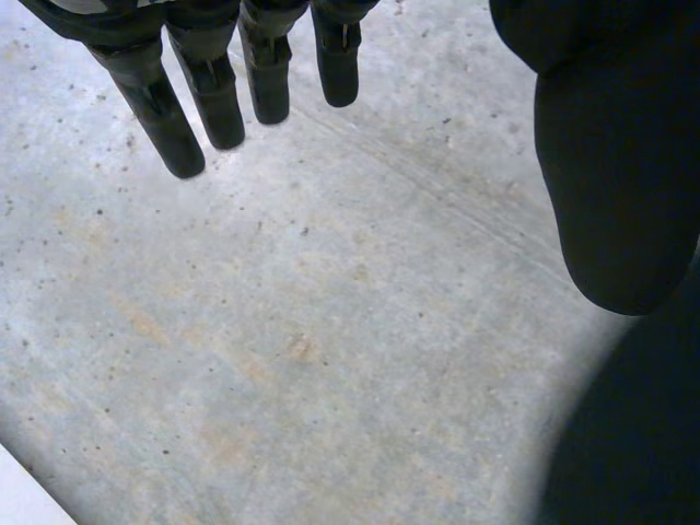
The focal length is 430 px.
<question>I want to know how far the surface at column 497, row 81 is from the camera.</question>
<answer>0.524 meters.</answer>
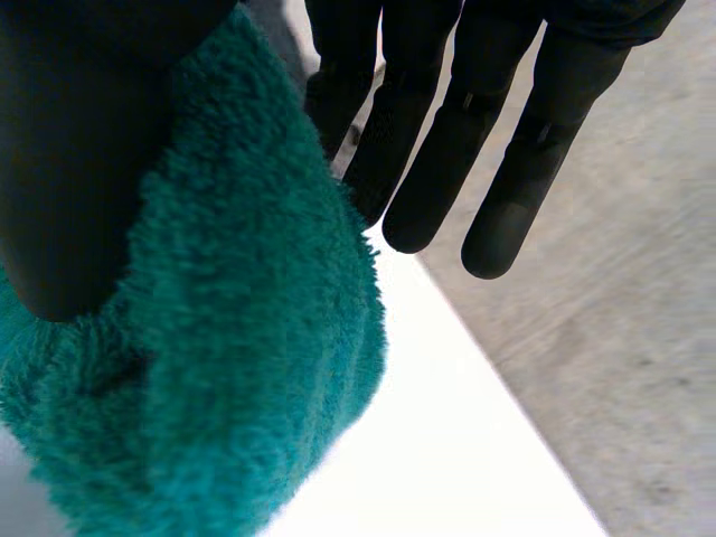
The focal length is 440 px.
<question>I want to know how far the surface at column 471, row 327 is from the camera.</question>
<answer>0.635 meters.</answer>
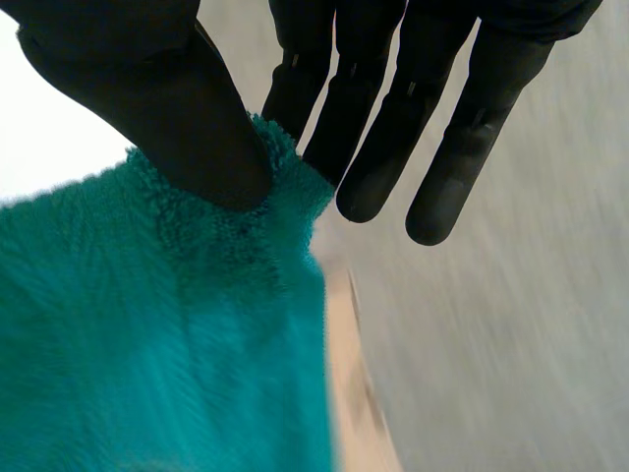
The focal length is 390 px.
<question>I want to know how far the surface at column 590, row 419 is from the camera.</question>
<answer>0.604 meters.</answer>
